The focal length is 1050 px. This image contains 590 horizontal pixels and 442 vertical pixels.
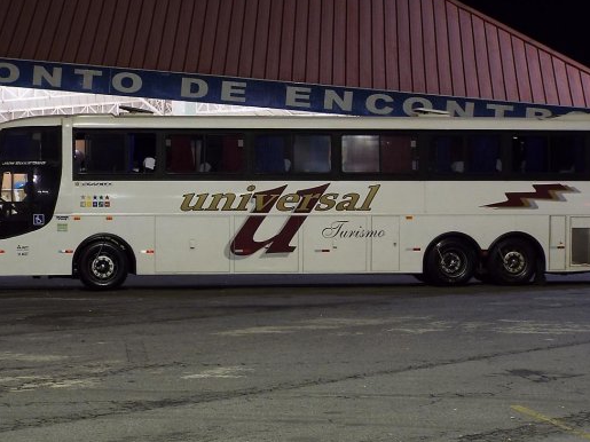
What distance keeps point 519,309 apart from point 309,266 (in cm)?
539

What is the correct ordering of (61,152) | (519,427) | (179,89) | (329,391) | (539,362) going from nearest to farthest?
(519,427)
(329,391)
(539,362)
(61,152)
(179,89)

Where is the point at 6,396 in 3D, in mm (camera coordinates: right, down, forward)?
(-2483, 1513, 9041)

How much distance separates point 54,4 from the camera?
94.0ft

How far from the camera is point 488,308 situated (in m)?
16.9

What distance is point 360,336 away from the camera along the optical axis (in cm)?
1334

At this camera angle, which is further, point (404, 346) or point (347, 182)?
point (347, 182)

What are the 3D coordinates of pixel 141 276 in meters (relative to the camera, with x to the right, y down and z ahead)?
(-3.93, 1.42, 26.92)

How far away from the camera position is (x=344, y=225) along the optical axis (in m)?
21.1

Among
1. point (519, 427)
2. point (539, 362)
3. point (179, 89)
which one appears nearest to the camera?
point (519, 427)

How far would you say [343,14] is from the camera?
2980 cm

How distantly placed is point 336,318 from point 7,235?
26.8ft

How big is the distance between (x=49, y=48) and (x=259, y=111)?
772 inches

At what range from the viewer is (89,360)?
11.2m

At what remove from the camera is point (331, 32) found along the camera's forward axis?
95.9ft

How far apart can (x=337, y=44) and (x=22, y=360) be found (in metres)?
19.3

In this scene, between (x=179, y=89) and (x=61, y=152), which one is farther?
(x=179, y=89)

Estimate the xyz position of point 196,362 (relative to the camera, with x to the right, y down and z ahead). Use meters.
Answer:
(-1.04, 1.50, 11.12)

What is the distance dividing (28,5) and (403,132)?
40.6 feet

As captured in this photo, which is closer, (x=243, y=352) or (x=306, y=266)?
(x=243, y=352)

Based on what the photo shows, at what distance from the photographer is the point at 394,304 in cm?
1771

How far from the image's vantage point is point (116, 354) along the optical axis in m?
11.7

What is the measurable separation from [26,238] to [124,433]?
13.6 m
